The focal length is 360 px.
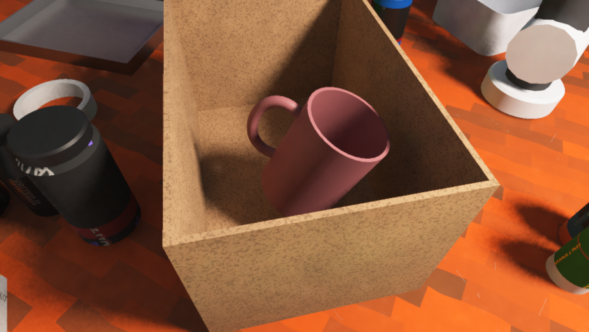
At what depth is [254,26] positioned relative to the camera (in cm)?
42.5

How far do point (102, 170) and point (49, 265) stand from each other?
13.2 centimetres

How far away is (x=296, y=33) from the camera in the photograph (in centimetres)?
44.4

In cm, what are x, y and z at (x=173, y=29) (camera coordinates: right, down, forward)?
(-12.0, -13.4, 35.9)

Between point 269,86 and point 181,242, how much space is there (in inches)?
13.39

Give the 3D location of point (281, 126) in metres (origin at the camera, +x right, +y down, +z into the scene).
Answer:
(-0.017, -0.054, 0.487)

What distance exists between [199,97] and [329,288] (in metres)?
0.311

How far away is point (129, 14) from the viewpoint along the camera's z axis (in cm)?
66.3

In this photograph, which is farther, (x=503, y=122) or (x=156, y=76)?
(x=156, y=76)

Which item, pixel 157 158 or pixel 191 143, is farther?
pixel 157 158

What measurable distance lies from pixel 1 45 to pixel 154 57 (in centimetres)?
23.9

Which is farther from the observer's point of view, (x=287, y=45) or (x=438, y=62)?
(x=438, y=62)

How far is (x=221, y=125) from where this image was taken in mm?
485

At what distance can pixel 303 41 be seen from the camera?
455 millimetres

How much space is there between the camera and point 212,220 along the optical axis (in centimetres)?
39.3

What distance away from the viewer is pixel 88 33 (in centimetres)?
61.9

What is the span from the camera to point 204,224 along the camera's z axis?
0.360m
